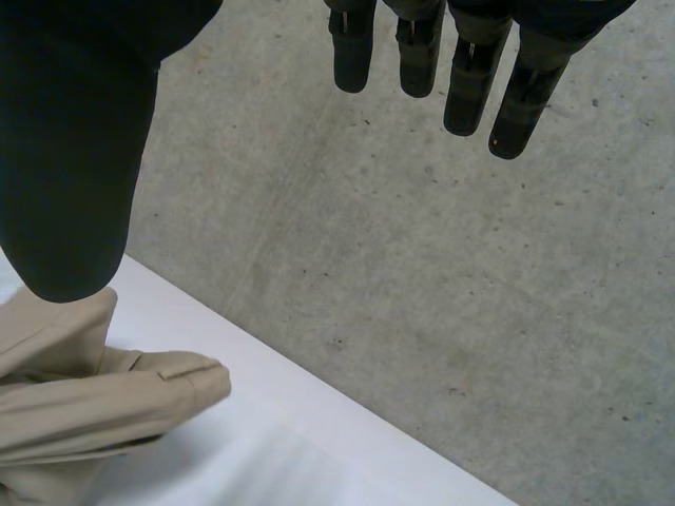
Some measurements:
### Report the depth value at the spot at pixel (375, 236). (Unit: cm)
around 69.4 cm

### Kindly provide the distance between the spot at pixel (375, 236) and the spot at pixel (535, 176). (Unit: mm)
around 261 mm

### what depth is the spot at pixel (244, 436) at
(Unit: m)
around 0.519 m

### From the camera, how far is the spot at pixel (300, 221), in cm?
around 72.5 cm

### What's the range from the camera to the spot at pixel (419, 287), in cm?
around 68.2 cm

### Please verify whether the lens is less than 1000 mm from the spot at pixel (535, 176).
yes

